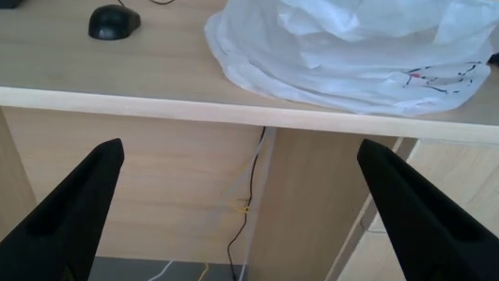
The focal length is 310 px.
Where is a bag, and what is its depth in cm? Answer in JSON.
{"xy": [366, 50], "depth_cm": 22.4}
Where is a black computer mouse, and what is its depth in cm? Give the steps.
Position in the image: (115, 20)
Edges: (89, 22), (140, 22)
Size in the image = 140 − 89 = 51 px
Real size ≈ 6.7 cm
Distance = focal length × real size ÷ size in the image = 310 × 6.7 ÷ 51 = 40.7 cm
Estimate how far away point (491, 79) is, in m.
0.331
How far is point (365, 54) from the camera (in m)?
0.226
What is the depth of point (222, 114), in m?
0.272
